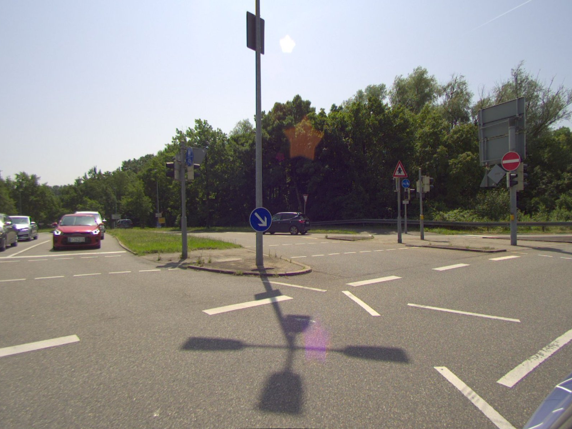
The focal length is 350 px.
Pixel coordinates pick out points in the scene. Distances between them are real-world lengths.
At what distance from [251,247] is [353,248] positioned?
391cm

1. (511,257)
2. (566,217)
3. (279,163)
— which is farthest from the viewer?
(279,163)

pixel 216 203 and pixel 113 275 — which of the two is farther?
pixel 216 203

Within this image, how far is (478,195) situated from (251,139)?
984 inches

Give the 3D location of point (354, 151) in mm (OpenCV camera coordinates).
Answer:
(6061, -5326, 31290)

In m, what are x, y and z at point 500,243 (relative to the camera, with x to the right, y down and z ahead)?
(8.75, 1.16, 14.55)

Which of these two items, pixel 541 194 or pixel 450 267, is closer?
pixel 450 267

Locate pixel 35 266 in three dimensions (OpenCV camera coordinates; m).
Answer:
(-6.65, 1.33, 9.38)

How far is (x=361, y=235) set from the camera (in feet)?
71.5

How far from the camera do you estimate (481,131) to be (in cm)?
1629

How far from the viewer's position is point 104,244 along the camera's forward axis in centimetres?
1698

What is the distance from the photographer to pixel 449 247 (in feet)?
43.7

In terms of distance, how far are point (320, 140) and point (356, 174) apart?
4657 millimetres

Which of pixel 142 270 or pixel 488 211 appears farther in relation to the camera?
pixel 488 211

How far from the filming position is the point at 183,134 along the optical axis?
34.9 m

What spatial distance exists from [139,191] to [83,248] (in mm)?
46999

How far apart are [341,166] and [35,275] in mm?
27447

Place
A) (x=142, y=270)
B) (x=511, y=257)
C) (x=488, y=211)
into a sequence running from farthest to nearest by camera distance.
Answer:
1. (x=488, y=211)
2. (x=511, y=257)
3. (x=142, y=270)

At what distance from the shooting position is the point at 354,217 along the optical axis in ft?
105

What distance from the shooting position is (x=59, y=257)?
11253 mm

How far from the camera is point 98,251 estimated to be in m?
13.3

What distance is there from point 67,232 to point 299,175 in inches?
1039

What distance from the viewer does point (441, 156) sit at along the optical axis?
100ft
